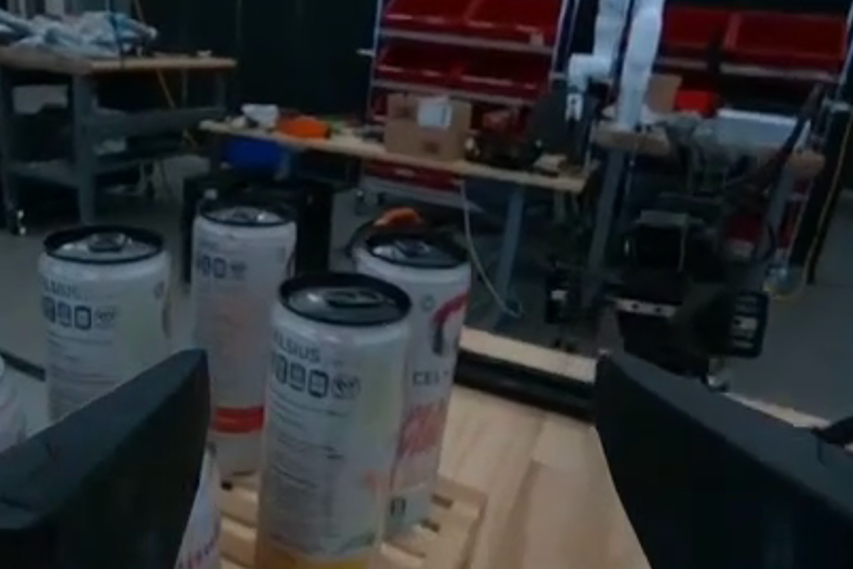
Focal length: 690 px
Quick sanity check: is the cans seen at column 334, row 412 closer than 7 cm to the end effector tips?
no
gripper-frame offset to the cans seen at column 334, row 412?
left: 1.9 cm; down: 8.2 cm; forward: 12.8 cm
